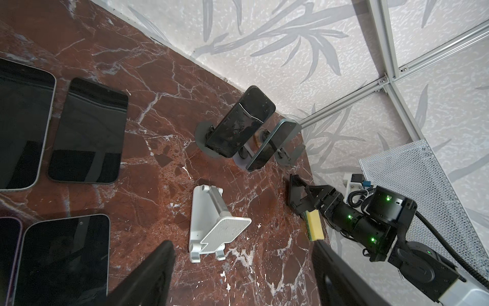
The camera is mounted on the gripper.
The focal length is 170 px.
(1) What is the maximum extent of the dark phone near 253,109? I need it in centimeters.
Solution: 14 cm.
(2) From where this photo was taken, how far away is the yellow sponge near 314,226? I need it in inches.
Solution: 23 in.
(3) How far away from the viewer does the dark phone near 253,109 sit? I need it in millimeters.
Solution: 323 mm.
